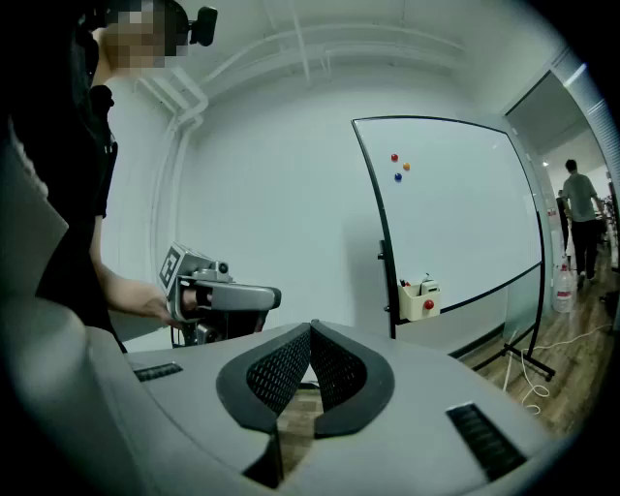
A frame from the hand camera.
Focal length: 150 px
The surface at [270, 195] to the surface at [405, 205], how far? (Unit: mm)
937
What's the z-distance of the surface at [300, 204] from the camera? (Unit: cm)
104.0
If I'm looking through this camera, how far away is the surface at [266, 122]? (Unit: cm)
114.8
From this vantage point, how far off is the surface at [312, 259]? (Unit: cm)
100.1
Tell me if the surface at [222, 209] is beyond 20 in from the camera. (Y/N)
Y
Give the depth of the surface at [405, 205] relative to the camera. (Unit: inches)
18.8
